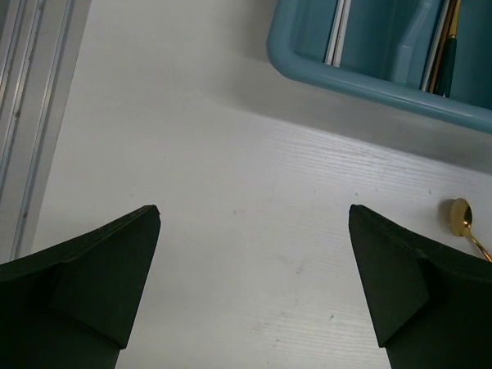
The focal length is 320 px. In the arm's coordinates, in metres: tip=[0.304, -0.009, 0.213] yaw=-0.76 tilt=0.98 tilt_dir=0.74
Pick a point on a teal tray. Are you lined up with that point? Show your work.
Teal tray: at (394, 13)
Where the gripper would land, going straight down: (240, 207)
Gap right in the picture ≈ 0.161 m
Gap up in the picture ≈ 0.202 m
Picture right, in the arm's axes = (cos(yaw), sin(yaw)) = (cos(-0.76), sin(-0.76)) = (0.725, -0.689)
Picture up, in the arm's axes = (-sin(yaw), cos(yaw)) = (0.689, 0.725)
Move = gap right × picture right + gap up × picture up = 0.161 × (0.725, -0.689) + 0.202 × (0.689, 0.725) = (0.256, 0.036) m
New position = tip + move = (0.304, -0.009) + (0.256, 0.036) = (0.560, 0.027) m
Length of the move = √(0.256² + 0.036²) = 0.259 m
Lined up (within 0.02 m)? 0.259 ≥ 0.02, so no
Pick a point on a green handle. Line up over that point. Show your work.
Green handle: at (444, 78)
Where the gripper would land, going straight down: (240, 207)
Gap right in the picture ≈ 0.233 m
Gap up in the picture ≈ 0.144 m
Picture right, in the arm's axes = (cos(yaw), sin(yaw)) = (cos(-0.76), sin(-0.76)) = (0.725, -0.689)
Picture up, in the arm's axes = (-sin(yaw), cos(yaw)) = (0.689, 0.725)
Move = gap right × picture right + gap up × picture up = 0.233 × (0.725, -0.689) + 0.144 × (0.689, 0.725) = (0.268, -0.056) m
New position = tip + move = (0.304, -0.009) + (0.268, -0.056) = (0.572, -0.065) m
Length of the move = √(0.268² + (-0.056)²) = 0.274 m
Lined up already (within 0.02 m)? 0.274 ≥ 0.02, so no
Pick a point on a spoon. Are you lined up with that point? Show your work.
Spoon: at (461, 215)
Where the gripper would land, going straight down: (240, 207)
Gap right in the picture ≈ 0.254 m
Gap up in the picture ≈ -0.013 m
Picture right, in the arm's axes = (cos(yaw), sin(yaw)) = (cos(-0.76), sin(-0.76)) = (0.725, -0.689)
Picture up, in the arm's axes = (-sin(yaw), cos(yaw)) = (0.689, 0.725)
Move = gap right × picture right + gap up × picture up = 0.254 × (0.725, -0.689) + (-0.013) × (0.689, 0.725) = (0.175, -0.184) m
New position = tip + move = (0.304, -0.009) + (0.175, -0.184) = (0.479, -0.193) m
Length of the move = √(0.175² + (-0.184)²) = 0.254 m
Lined up (within 0.02 m)? 0.254 ≥ 0.02, so no
